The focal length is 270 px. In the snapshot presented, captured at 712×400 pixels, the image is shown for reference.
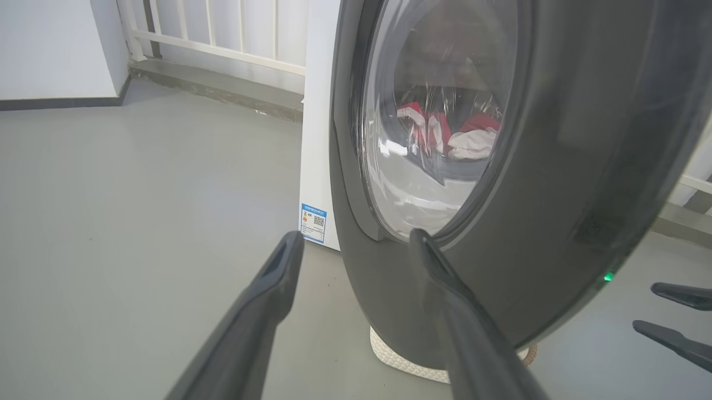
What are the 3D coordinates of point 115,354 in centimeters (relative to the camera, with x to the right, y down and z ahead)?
(-42.6, 28.6, 45.8)

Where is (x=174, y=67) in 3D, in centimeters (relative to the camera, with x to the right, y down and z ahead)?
(-90.4, -63.4, 132.7)

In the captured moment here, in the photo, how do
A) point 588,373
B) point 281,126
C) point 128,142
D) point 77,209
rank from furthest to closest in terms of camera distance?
point 281,126 > point 128,142 > point 77,209 > point 588,373

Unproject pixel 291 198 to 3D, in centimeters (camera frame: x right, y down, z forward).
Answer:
(-20.0, 1.5, 85.5)

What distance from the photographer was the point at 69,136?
3.143 feet

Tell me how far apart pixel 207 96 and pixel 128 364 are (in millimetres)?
1215

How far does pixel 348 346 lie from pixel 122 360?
40.5cm

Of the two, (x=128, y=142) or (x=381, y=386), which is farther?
(x=128, y=142)

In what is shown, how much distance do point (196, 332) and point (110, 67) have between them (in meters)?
1.187

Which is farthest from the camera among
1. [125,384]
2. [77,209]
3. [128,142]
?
[128,142]

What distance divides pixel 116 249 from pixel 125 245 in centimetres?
1.9

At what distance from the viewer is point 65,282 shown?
0.537 meters

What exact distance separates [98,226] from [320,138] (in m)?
0.624

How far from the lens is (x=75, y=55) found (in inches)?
38.95

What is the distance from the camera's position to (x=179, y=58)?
133.1 centimetres

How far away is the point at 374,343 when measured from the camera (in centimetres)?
51.3

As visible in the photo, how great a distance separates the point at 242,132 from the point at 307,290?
79.9 cm

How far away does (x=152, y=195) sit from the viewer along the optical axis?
2.556ft

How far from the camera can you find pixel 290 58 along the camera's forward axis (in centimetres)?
114.5

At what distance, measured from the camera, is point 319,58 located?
1.509 ft

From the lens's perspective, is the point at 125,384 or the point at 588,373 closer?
the point at 125,384

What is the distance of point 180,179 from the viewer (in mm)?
852

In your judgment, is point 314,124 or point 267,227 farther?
point 267,227
